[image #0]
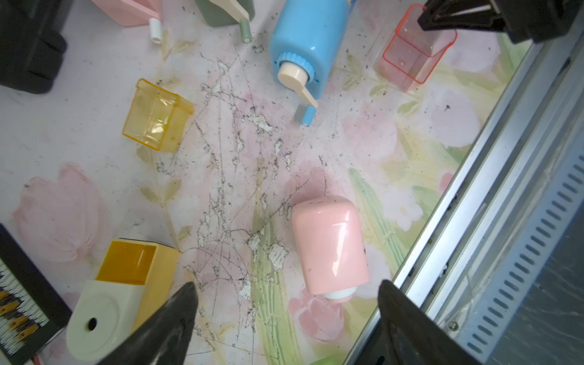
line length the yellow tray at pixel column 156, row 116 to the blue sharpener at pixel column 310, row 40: 0.196 metres
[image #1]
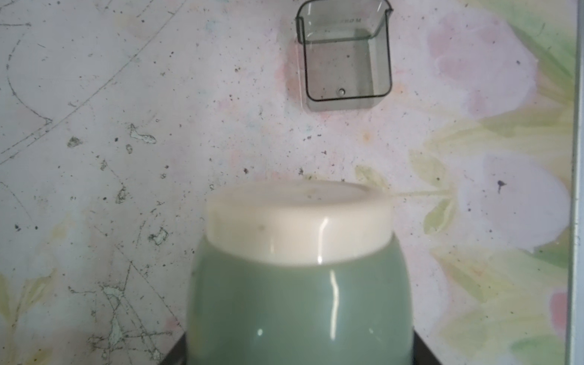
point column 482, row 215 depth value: 0.161 metres
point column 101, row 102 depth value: 0.181 metres
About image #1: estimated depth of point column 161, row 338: 0.171 metres
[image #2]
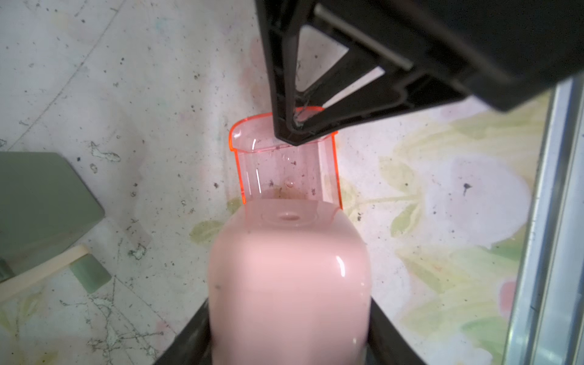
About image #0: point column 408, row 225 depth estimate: 0.236 metres
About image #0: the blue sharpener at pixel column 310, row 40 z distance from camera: 0.154 metres
